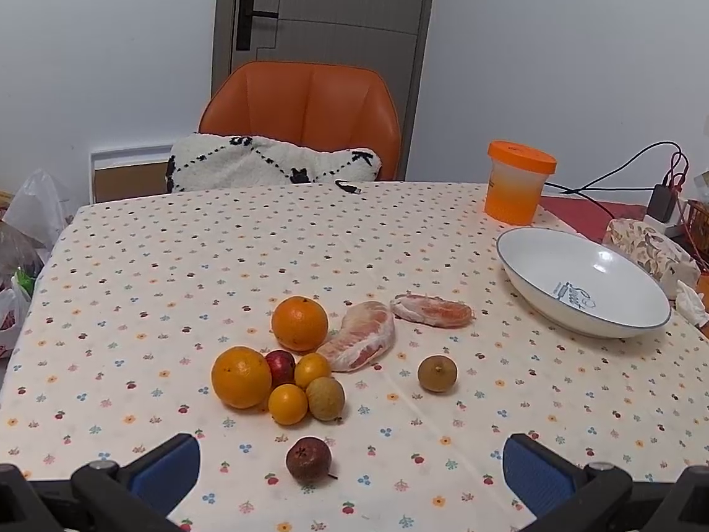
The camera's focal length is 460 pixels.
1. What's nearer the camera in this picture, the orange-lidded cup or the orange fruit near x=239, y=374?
orange fruit
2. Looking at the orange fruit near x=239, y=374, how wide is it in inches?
1.5
